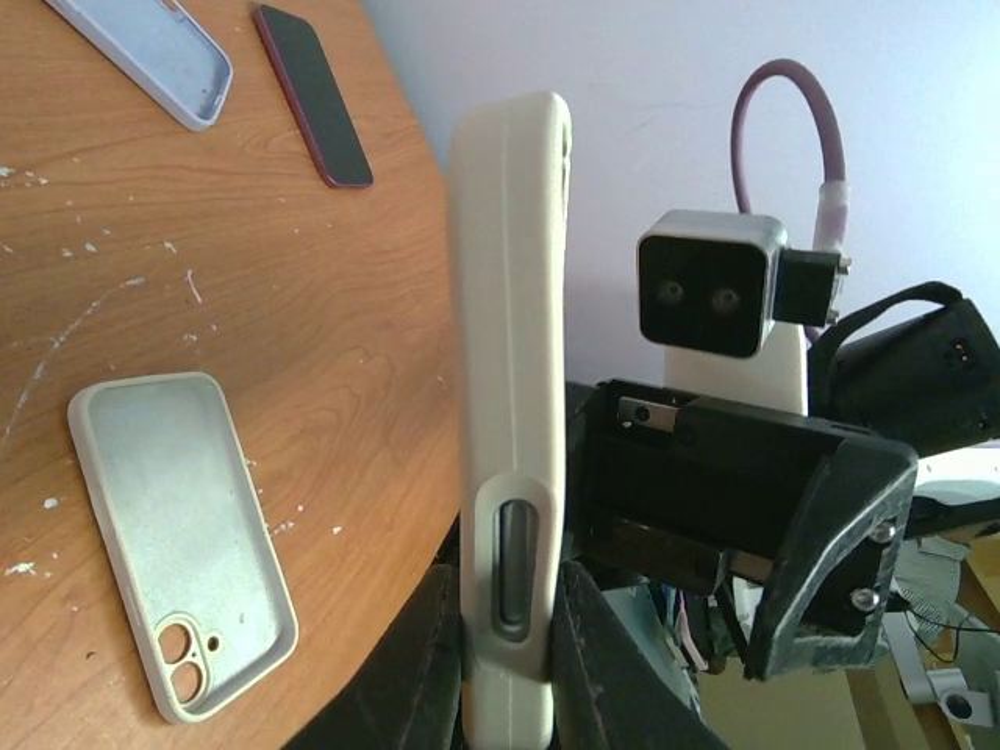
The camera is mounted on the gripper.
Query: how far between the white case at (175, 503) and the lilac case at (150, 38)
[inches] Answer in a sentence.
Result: As the crow flies, the white case at (175, 503) to the lilac case at (150, 38) is 10.9 inches.
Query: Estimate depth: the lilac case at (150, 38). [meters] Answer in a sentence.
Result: The z-distance from the camera to the lilac case at (150, 38) is 0.358 meters.
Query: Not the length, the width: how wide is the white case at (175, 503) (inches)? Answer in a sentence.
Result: From the image, the width of the white case at (175, 503) is estimated at 3.0 inches.
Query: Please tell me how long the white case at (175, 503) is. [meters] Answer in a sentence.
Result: The maximum extent of the white case at (175, 503) is roughly 0.152 meters.
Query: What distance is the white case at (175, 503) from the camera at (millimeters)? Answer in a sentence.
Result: Relative to the camera, the white case at (175, 503) sits at a depth of 283 millimeters.
